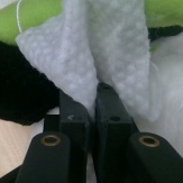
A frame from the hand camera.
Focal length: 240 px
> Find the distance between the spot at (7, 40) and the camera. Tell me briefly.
The camera is separated from the spot at (7, 40) by 10.5cm.
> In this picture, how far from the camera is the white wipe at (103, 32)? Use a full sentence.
From the viewpoint of this photo, the white wipe at (103, 32) is 8.7cm away.
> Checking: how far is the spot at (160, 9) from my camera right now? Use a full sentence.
In camera coordinates, the spot at (160, 9) has a depth of 8.2cm.
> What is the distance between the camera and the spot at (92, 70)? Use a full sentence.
Along the camera's viewing axis, the spot at (92, 70) is 8.8cm out.
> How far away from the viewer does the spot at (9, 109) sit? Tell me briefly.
The spot at (9, 109) sits 11.4cm from the camera.
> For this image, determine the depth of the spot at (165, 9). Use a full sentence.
The picture puts the spot at (165, 9) at a depth of 8.2cm.
